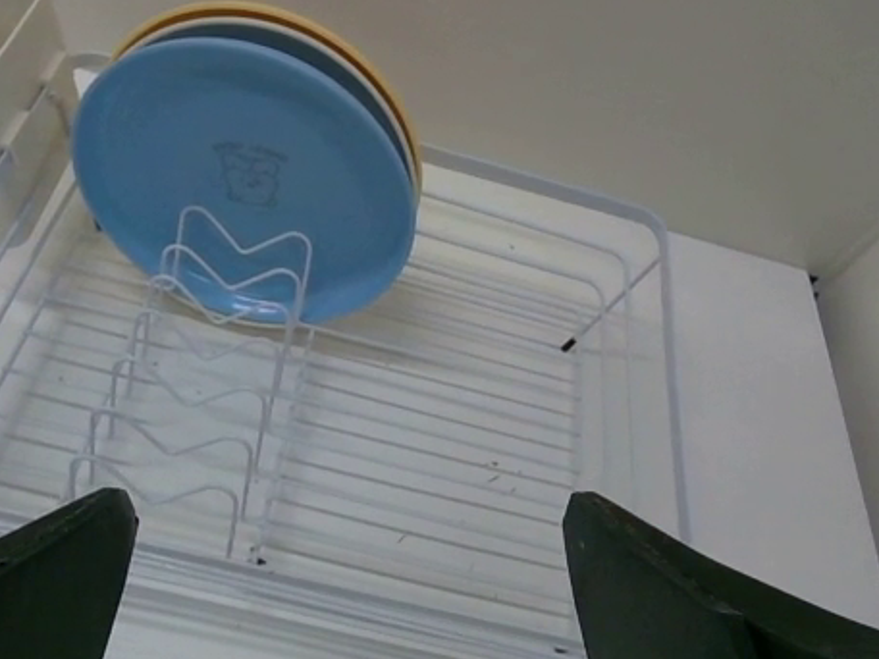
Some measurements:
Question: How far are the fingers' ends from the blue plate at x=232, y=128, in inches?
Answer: 12.8 inches.

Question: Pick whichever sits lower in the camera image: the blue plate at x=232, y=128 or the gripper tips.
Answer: The gripper tips.

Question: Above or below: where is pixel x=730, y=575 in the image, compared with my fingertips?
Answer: Below.

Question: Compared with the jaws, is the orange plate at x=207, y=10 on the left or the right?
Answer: Left.

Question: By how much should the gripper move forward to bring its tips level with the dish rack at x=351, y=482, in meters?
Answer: 0.194 meters.

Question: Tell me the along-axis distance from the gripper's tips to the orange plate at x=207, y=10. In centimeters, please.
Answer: 32.0 centimeters.

